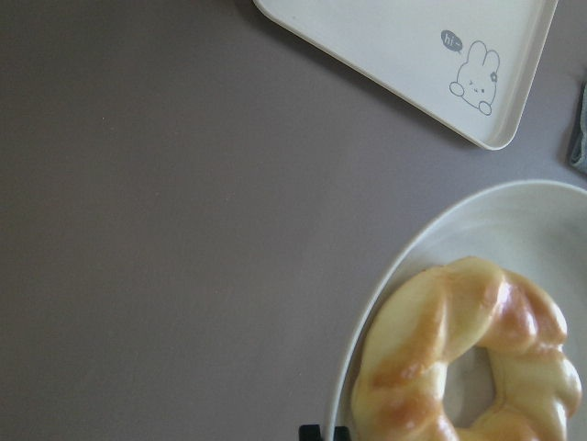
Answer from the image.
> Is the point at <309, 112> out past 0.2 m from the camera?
yes
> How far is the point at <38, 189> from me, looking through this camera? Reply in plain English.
Roughly 0.278 m from the viewpoint.
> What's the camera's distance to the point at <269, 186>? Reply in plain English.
Around 0.343 m.
